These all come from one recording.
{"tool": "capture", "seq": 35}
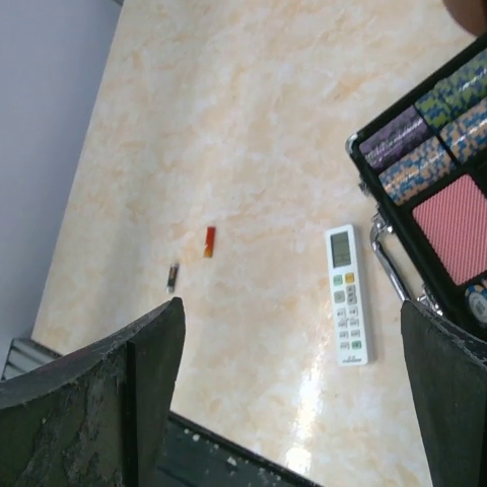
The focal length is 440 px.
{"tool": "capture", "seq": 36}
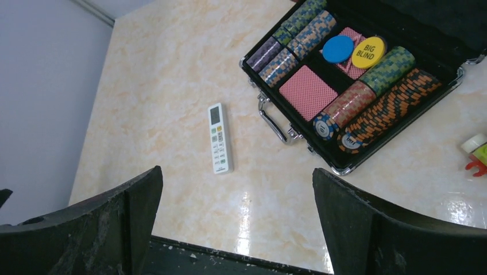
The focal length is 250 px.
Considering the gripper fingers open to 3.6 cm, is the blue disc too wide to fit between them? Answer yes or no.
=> yes
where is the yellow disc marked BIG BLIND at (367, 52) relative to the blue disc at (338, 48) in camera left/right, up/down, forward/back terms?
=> right 3.1 cm, then down 2.0 cm, then back 3.7 cm
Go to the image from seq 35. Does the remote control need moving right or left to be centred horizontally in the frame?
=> left
